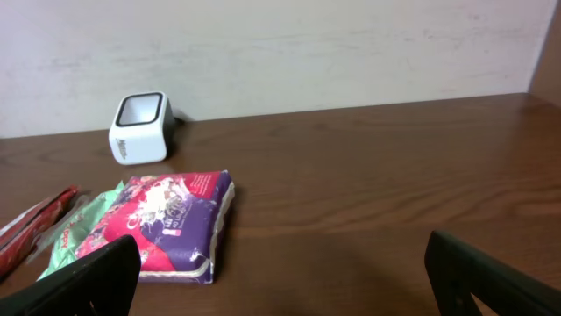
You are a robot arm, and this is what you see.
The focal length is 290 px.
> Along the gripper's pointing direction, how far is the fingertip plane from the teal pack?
Projected onto the approach axis, the distance from the fingertips to the teal pack comes to 6.8 in.
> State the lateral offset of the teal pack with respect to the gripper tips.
Seen from the wrist camera, the teal pack is offset from the fingertips by 7.9 in left.
